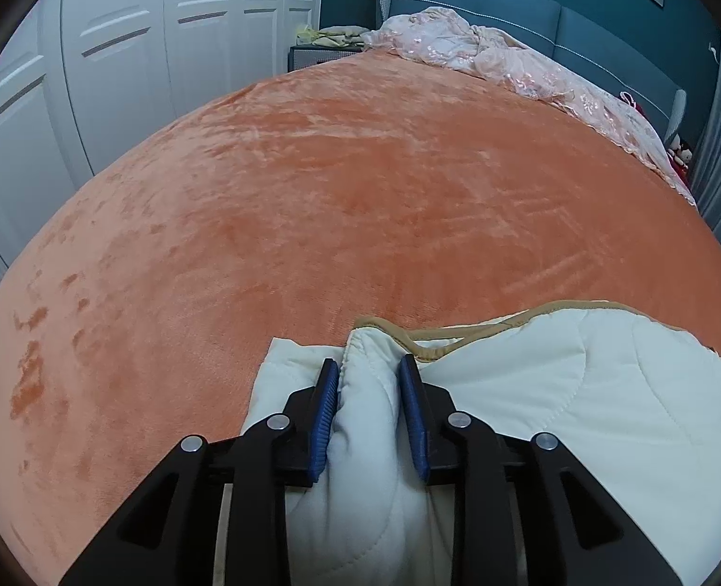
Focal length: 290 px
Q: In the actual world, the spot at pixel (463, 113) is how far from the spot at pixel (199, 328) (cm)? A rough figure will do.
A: 51 centimetres
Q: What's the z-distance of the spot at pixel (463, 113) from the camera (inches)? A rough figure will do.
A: 16 inches
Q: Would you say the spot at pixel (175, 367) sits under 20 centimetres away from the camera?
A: yes
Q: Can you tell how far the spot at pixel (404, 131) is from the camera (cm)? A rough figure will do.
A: 31 centimetres
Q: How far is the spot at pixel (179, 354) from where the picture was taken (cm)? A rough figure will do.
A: 12 centimetres
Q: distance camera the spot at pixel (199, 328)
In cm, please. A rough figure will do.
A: 13 centimetres
